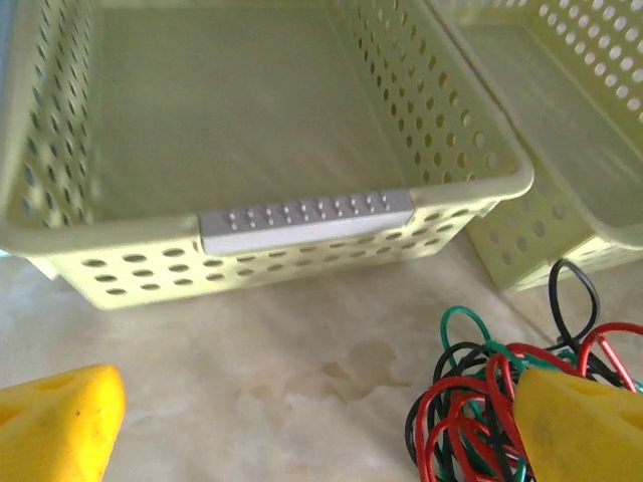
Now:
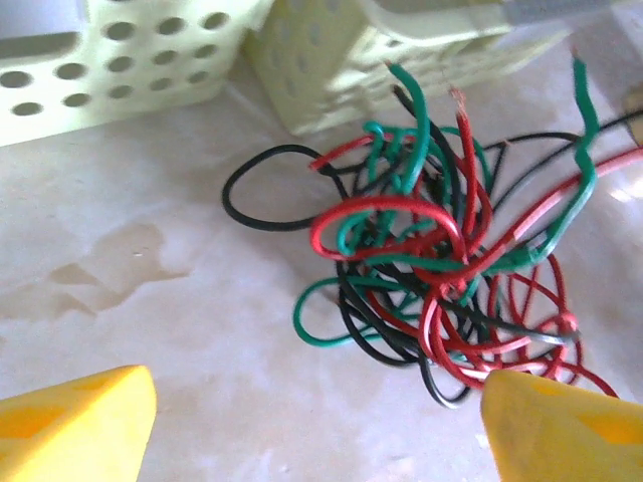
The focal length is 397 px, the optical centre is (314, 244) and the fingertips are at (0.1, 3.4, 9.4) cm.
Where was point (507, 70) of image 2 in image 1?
out of view
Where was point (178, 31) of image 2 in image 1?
[435, 219]
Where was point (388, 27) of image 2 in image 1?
[608, 237]
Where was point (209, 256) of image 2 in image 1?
[425, 373]
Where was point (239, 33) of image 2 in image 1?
[469, 218]
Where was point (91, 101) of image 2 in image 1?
[363, 255]
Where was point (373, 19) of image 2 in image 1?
[597, 231]
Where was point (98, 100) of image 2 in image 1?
[367, 254]
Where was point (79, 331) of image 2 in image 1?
[335, 412]
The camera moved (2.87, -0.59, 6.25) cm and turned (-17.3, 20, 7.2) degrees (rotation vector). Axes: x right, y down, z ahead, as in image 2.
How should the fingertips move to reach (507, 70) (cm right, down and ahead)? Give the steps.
Same point in image 1: out of view, so can't triangulate
Estimated depth ≈ 26.4 cm
Right of the camera ≈ 13.0 cm
Down from the camera ≈ -11.7 cm
From the fingertips = (right, down, depth) − fingertips = (13.0, -11.7, 26.4) − (0.1, 3.4, 9.4) = (12.9, -15.1, 17.0) cm
Between the fingers? no
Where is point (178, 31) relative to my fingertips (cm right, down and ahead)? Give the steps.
Same point in image 1: (435, 219)
Lens distortion: small
Without the rotation = (435, 219) rotated by (17.3, -20, -7.2) degrees = (284, 88)
Disparity in x = 284 − 178 = 106 px
Pixels from centre = 284 − 314 = -30 px
Depth = (focal length × move right − pixels from centre × move ahead) ÷ disparity = (397 × 2.87 − (-30) × 6.25) ÷ 106 = (1139.39 − (-187.5)) ÷ 106 = 1326.89 ÷ 106 = 12.5 cm
Right of the camera ≈ -4.4 cm
Down from the camera ≈ -6.8 cm
From the fingertips = (right, down, depth) − fingertips = (-4.4, -6.8, 12.5) − (0.1, 3.4, 9.4) = (-4.5, -10.2, 3.1) cm
Between the fingers? no
